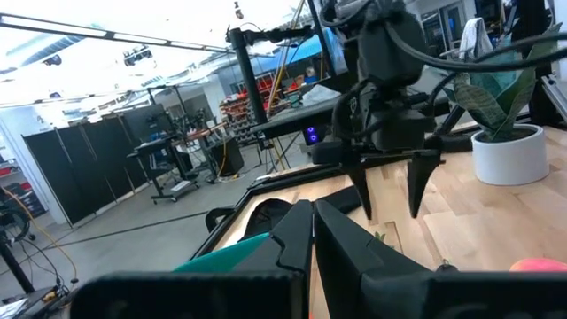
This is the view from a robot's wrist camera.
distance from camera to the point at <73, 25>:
3.76 metres
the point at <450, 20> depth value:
3.90 metres
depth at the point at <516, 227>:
0.39 metres
